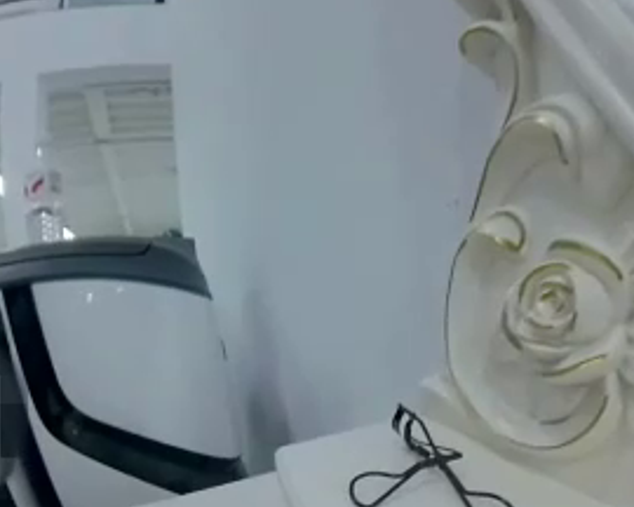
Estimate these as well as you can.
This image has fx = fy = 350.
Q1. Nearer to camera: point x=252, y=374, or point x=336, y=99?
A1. Point x=336, y=99, by the look of it.

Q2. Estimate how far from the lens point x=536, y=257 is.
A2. Close to 18.8 cm.

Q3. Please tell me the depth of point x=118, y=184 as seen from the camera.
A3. Looks like 269.0 cm.

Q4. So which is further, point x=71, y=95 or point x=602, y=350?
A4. Probably point x=71, y=95.

